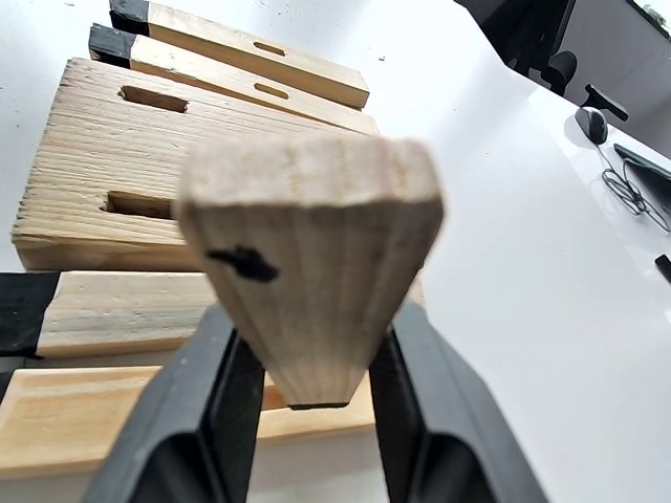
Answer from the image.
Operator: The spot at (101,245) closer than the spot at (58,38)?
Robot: yes
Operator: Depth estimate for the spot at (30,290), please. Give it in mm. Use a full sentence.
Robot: Seen from the camera, the spot at (30,290) lies at a depth of 122 mm.
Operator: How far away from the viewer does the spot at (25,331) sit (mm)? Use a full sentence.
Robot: By my estimate, the spot at (25,331) is 115 mm from the camera.
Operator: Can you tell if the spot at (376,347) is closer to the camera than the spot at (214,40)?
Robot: yes
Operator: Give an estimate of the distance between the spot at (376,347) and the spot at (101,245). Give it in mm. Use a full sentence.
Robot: The 3D distance between the spot at (376,347) and the spot at (101,245) comes to 134 mm.
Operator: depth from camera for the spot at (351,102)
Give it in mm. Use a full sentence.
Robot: The depth of the spot at (351,102) is 312 mm.
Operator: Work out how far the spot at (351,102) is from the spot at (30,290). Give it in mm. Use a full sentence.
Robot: distance from the spot at (351,102) to the spot at (30,290) is roughly 292 mm
